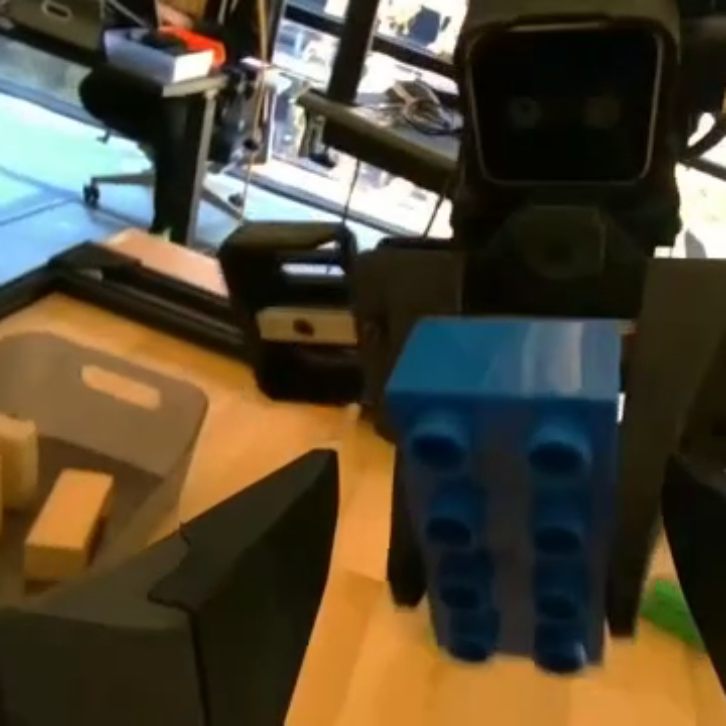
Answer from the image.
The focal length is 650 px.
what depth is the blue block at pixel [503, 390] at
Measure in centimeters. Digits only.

8.7

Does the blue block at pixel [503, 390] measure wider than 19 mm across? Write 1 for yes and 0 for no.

1

